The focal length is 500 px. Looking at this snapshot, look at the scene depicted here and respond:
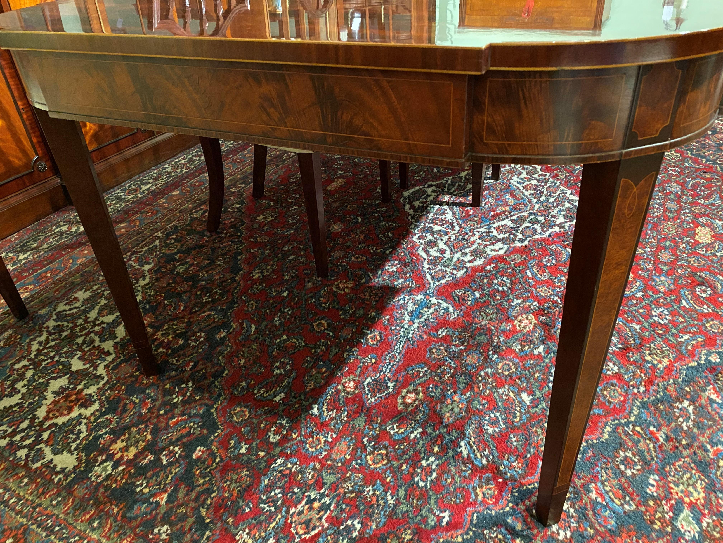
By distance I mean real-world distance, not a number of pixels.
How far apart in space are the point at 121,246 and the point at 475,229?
1.56 metres

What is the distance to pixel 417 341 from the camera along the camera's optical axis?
5.31 ft

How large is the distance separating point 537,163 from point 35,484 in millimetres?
1363

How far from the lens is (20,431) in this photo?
4.55ft

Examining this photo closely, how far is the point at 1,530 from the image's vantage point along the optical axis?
1147 mm

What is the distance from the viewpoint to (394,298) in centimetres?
180

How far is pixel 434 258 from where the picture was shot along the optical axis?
6.59 feet

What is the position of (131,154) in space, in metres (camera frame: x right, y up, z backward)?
(-1.29, 0.65, -2.82)

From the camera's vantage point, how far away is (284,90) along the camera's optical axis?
84cm

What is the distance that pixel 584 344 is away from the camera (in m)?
0.90

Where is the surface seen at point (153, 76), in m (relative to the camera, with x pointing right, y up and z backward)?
(-0.39, 0.37, -0.95)

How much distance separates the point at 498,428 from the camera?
1322mm

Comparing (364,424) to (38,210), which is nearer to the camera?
(364,424)

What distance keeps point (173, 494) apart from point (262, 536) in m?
0.25

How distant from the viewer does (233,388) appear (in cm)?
148

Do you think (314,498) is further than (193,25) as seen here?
Yes

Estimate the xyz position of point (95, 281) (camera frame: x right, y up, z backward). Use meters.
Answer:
(-1.05, -0.04, -2.00)

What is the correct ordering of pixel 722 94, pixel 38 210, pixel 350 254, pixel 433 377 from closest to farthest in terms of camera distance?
pixel 722 94, pixel 433 377, pixel 350 254, pixel 38 210

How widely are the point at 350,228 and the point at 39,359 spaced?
125 centimetres

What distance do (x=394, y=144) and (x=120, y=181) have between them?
2.44 meters

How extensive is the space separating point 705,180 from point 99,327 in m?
2.82

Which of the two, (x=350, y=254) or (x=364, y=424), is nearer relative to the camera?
(x=364, y=424)

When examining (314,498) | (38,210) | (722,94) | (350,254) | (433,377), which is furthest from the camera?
(38,210)
